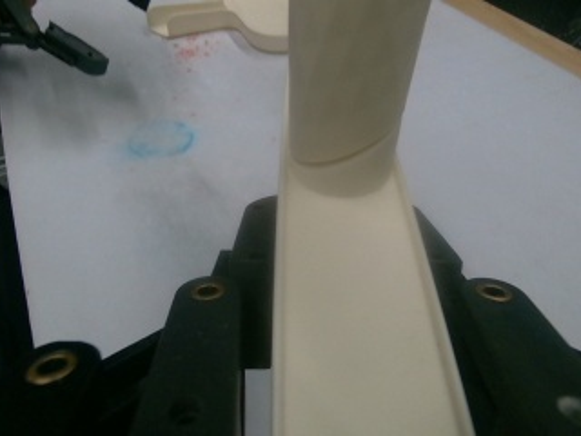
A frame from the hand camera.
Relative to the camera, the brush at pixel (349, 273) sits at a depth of 7.9 centimetres.
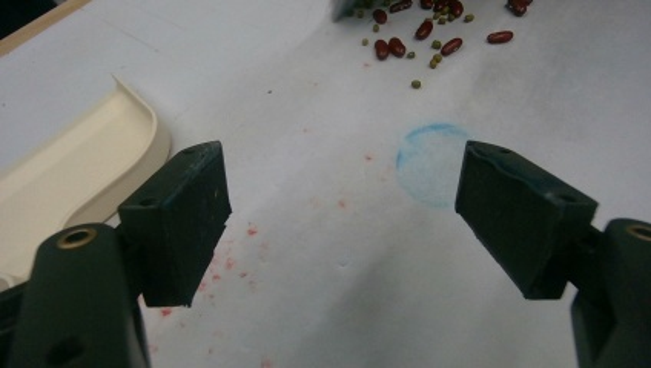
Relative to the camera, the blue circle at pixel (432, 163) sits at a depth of 16.3 centimetres.
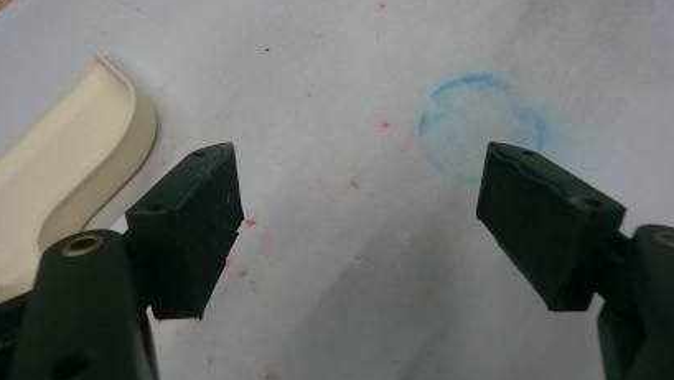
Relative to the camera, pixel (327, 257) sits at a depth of 13.3 centimetres.
